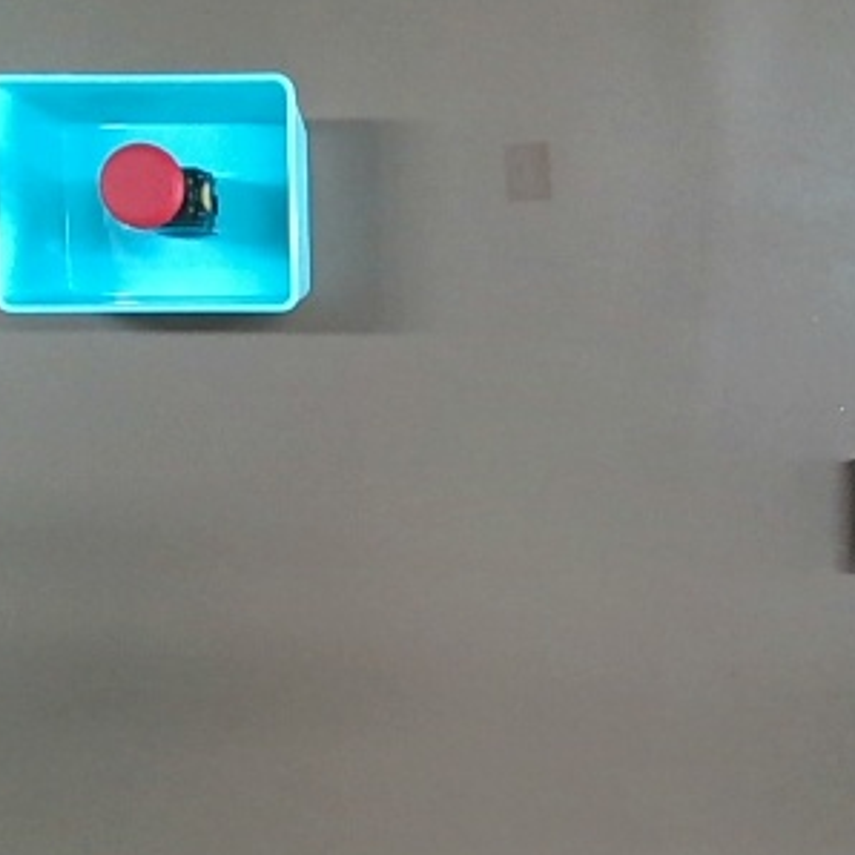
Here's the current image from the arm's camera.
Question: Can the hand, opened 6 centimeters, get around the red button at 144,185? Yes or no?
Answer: yes

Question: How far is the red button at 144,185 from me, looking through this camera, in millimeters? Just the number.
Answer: 506

